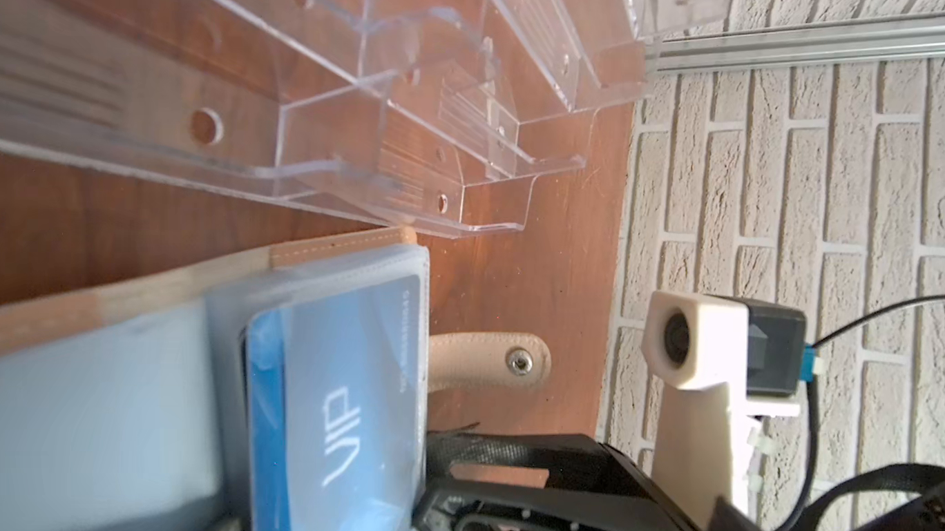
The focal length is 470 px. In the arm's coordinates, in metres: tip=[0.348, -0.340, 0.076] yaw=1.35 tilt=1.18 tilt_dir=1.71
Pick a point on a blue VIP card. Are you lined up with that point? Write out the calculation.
Blue VIP card: at (336, 411)
Where the gripper would land, going straight down: (347, 480)
Gap right in the picture ~ -0.003 m
Gap up in the picture ~ 0.017 m
Picture right, in the arm's axes = (cos(yaw), sin(yaw)) = (cos(1.35), sin(1.35)) = (0.219, 0.976)
Picture up, in the arm's axes = (-sin(yaw), cos(yaw)) = (-0.976, 0.219)
Move = gap right * picture right + gap up * picture up = -0.003 * (0.219, 0.976) + 0.017 * (-0.976, 0.219) = (-0.017, 0.001) m
New position = tip + move = (0.348, -0.340) + (-0.017, 0.001) = (0.331, -0.339) m
Distance to move = sqrt((-0.017)**2 + 0.001**2) = 0.017 m
Lined up (within 0.02 m)? 0.017 < 0.02, so yes
